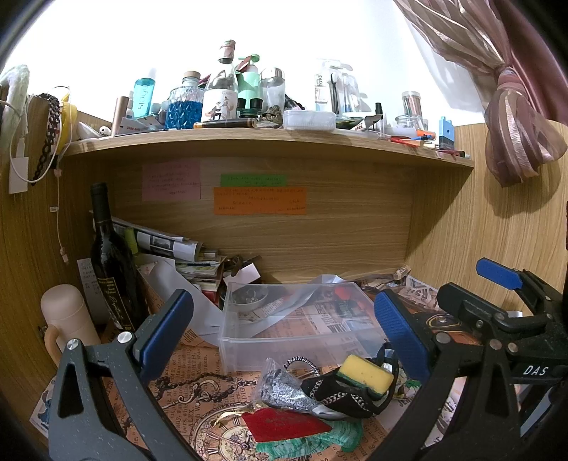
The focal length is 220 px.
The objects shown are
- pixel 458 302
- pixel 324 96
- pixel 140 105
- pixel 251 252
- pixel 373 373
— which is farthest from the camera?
pixel 251 252

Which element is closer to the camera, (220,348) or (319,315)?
(220,348)

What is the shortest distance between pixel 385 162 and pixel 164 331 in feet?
1.790

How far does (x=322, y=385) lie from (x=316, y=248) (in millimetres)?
362

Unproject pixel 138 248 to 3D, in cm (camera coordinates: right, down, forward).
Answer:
(-25.9, 3.4, 32.5)

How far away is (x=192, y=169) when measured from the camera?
438 millimetres

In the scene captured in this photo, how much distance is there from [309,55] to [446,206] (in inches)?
20.04

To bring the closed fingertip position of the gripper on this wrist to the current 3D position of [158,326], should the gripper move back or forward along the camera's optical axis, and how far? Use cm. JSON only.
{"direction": "back", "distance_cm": 5.8}

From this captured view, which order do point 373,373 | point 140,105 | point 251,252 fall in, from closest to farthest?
point 373,373, point 140,105, point 251,252

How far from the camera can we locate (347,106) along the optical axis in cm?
42.3

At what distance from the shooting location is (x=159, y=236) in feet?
1.091

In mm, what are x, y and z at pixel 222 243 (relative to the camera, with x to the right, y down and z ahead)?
(-143, 33, 487)

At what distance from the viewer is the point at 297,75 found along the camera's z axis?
436 mm

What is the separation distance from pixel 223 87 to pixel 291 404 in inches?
16.63

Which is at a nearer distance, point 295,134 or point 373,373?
point 373,373

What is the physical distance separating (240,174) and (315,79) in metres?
0.275

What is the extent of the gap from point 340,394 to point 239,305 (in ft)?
0.932

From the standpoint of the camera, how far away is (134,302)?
26.0 centimetres

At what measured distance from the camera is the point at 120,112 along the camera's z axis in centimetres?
23.0

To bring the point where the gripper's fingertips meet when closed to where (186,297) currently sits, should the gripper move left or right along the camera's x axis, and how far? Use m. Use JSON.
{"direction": "left", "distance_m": 0.048}

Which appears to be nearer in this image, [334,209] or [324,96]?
[324,96]

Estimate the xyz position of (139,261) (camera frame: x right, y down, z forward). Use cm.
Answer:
(-24.8, 5.5, 31.2)

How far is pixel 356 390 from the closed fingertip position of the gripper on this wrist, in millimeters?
155

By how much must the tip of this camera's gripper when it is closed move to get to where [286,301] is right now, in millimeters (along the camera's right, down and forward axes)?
(5, 118, 316)

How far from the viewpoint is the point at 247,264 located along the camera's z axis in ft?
1.453

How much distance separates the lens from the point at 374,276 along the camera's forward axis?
576 mm

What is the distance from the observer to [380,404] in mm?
166
